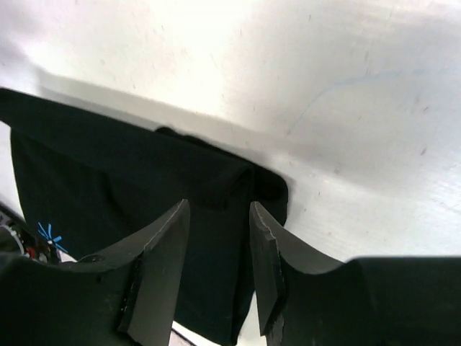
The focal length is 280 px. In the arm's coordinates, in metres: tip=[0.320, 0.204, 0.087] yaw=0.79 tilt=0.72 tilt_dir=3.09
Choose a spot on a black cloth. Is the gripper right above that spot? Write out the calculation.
Black cloth: at (81, 156)
Where the gripper would land: (267, 172)
Error right in the picture ≈ -0.141 m
Error up in the picture ≈ 0.001 m
Picture right, in the arm's axes = (cos(yaw), sin(yaw)) = (cos(0.79), sin(0.79)) = (0.704, 0.710)
Picture up, in the arm's axes = (-sin(yaw), cos(yaw)) = (-0.710, 0.704)
Move = error right × picture right + error up × picture up = -0.141 × (0.704, 0.710) + 0.001 × (-0.710, 0.704) = (-0.100, -0.099) m
Target = tip + move = (0.320, 0.204) + (-0.100, -0.099) = (0.220, 0.105) m
Distance to move = √((-0.100)² + (-0.099)²) = 0.141 m
Lined up (within 0.02 m)? 0.141 ≥ 0.02, so no
